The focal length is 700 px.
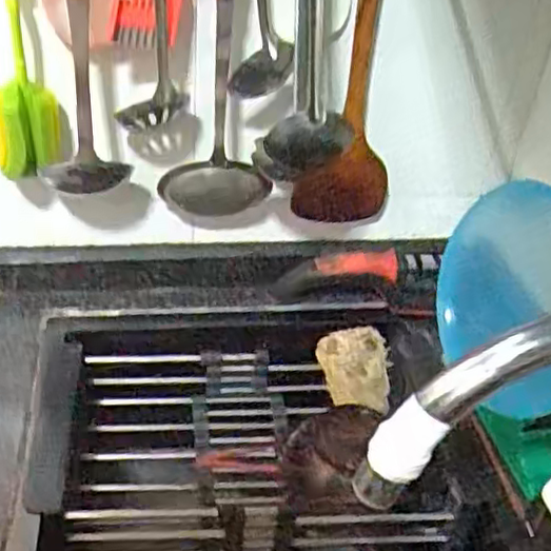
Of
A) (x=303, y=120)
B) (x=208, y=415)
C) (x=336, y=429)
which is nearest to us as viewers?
(x=303, y=120)

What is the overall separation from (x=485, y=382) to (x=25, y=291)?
1.818 ft

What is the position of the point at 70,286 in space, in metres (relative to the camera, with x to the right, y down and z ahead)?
(-0.226, 0.012, 0.753)

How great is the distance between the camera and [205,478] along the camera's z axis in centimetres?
68.6

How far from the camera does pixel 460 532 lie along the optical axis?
63.3 centimetres

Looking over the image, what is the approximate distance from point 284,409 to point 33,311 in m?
0.294

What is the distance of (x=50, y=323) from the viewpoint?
0.726 metres

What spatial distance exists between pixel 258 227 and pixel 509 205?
1.194ft

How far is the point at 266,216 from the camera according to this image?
74.8 cm

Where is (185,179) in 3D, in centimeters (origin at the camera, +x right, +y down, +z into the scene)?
(-8.6, -9.1, 66.3)

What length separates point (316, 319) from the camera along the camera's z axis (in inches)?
30.42

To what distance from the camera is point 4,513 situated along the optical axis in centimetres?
54.5

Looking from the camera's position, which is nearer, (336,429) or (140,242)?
(336,429)

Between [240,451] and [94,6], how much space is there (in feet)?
1.467

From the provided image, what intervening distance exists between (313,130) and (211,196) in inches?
6.99

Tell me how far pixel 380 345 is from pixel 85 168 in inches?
12.60

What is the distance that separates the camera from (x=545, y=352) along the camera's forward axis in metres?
0.338

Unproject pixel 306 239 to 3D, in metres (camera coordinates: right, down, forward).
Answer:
(0.032, -0.039, 0.779)

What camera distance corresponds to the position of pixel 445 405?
1.138 feet

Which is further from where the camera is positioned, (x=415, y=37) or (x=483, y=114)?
(x=483, y=114)

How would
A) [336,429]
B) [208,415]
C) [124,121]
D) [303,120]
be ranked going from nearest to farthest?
[303,120], [124,121], [336,429], [208,415]

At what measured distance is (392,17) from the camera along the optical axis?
0.630 meters

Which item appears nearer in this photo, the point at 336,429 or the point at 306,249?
the point at 336,429
